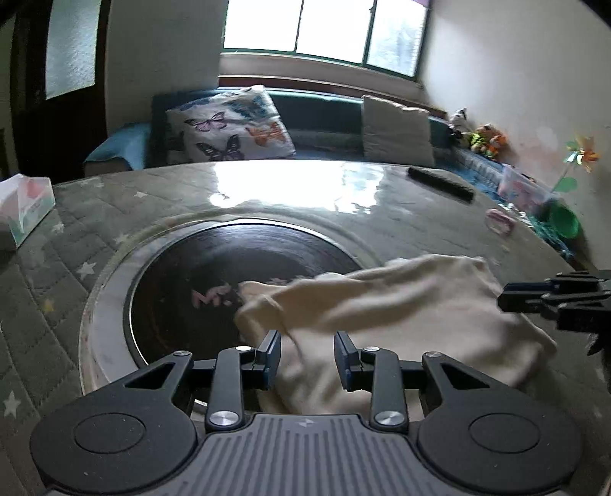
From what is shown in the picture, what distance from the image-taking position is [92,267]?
0.237 m

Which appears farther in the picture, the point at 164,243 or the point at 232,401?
the point at 164,243

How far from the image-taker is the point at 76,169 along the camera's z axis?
1476 mm

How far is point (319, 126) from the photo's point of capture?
1.744 m

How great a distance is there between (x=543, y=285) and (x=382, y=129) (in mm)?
1891

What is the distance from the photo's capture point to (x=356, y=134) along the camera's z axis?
185.1 centimetres

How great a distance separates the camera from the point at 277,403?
0.516 feet

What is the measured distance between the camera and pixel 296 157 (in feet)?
5.135

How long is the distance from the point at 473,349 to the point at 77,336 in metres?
0.326

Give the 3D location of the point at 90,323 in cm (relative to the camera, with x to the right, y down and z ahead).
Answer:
(-18.7, 4.7, 18.9)

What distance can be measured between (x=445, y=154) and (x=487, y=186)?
0.496m

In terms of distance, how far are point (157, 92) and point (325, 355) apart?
193.6 centimetres

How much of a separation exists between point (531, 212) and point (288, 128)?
1684 mm

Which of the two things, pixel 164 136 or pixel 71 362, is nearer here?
pixel 71 362

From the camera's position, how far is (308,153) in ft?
5.461

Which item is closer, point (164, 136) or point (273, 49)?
point (164, 136)

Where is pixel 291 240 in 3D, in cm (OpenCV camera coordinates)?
(-1.9, -3.2, 32.3)

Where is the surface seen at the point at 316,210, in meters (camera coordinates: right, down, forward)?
(0.011, -0.081, 0.386)

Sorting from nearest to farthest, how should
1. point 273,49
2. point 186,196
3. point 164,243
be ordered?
point 164,243, point 186,196, point 273,49

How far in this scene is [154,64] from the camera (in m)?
1.233

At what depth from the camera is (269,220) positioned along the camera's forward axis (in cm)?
35.1

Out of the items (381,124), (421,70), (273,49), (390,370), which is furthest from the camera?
(421,70)

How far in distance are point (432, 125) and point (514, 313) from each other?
223.8cm
